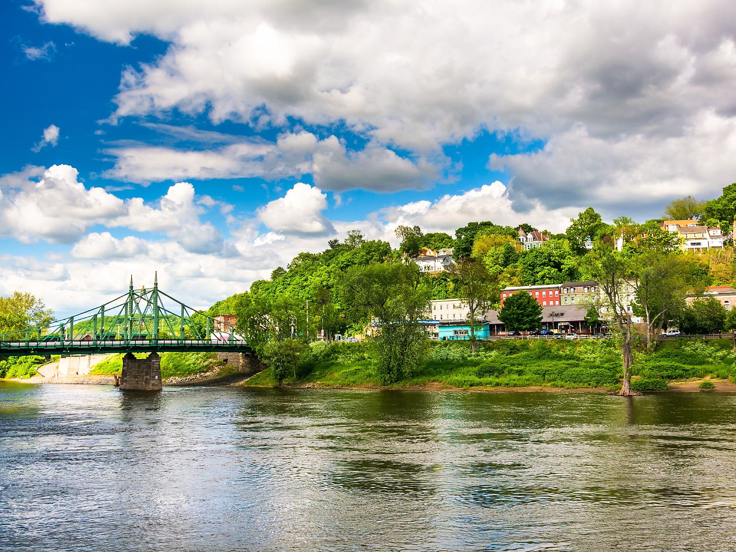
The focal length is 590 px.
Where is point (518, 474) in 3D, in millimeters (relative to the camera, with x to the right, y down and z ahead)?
(6780, 8940, 26610)

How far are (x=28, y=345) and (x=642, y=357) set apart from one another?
72.5m

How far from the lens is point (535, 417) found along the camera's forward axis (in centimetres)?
4329

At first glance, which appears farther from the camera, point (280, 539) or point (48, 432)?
point (48, 432)

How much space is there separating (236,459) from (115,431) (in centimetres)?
1578

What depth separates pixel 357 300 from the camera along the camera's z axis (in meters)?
76.7

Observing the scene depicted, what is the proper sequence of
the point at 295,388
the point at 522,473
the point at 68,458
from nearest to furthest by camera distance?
the point at 522,473, the point at 68,458, the point at 295,388

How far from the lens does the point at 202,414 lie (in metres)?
51.1

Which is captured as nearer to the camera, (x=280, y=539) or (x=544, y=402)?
(x=280, y=539)

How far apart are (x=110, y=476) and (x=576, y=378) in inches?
1928

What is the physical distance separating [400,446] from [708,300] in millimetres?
61289

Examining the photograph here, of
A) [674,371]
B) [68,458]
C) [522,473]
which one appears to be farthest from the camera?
[674,371]

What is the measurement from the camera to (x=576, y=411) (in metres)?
45.7

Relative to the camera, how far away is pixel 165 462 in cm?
3117

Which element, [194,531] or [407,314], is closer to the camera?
[194,531]

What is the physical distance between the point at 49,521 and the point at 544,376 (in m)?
53.8

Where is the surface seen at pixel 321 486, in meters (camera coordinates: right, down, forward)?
(-2.00, 9.03, 25.36)

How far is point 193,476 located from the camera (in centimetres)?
2783

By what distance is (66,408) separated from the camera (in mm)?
58243

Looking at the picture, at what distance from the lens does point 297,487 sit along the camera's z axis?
25.3m

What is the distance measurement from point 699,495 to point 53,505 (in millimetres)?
25159

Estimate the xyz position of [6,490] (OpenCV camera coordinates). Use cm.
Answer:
(-1560, 927, 2559)

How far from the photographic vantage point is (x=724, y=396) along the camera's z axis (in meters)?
53.3
